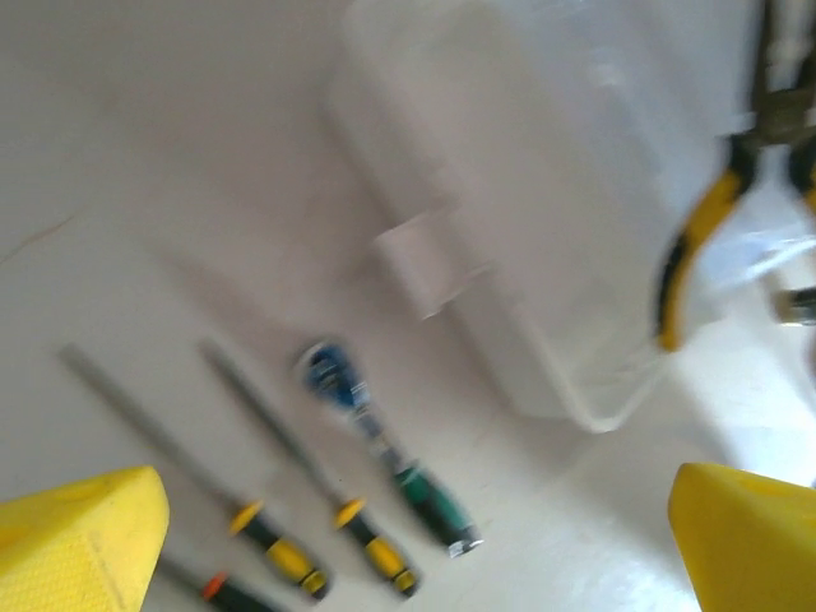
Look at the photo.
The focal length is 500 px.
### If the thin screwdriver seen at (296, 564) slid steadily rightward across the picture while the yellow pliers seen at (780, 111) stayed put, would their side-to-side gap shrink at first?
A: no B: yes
B

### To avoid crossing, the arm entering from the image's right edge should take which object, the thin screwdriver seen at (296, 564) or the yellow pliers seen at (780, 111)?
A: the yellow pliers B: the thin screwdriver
A

